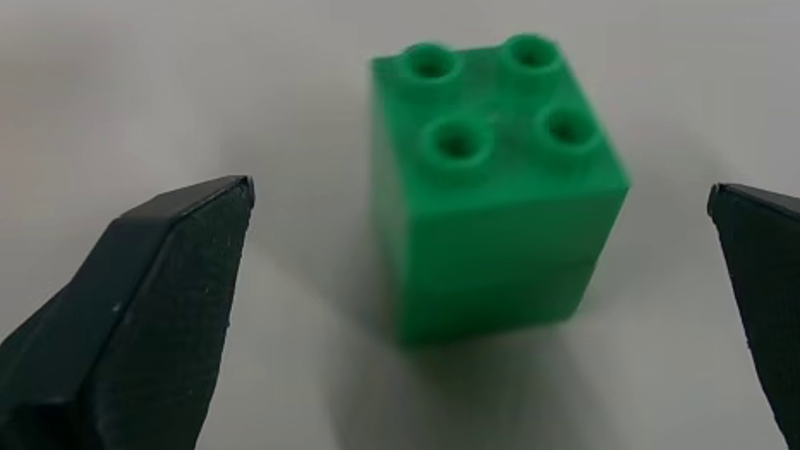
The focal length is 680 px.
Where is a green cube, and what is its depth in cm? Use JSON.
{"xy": [495, 186], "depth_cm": 9.5}
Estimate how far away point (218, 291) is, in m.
0.08
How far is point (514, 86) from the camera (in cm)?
10.7
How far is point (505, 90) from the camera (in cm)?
10.8
